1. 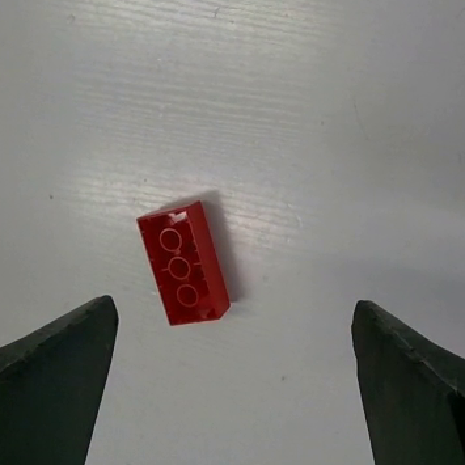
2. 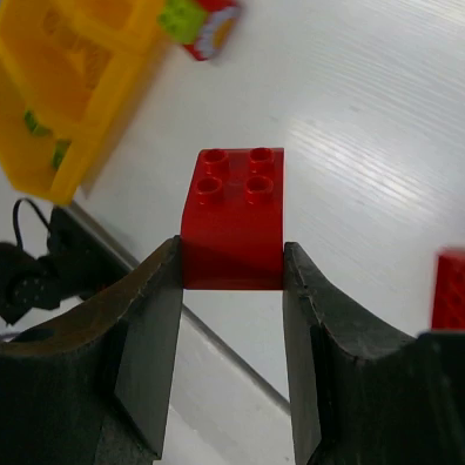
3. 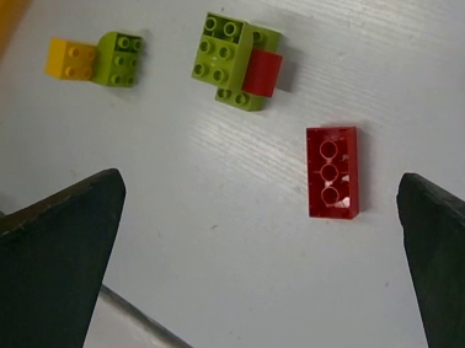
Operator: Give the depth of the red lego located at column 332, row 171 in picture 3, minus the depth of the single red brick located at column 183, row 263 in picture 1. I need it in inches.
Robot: 2.4
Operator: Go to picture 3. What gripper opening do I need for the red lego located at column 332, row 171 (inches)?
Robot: 1.4
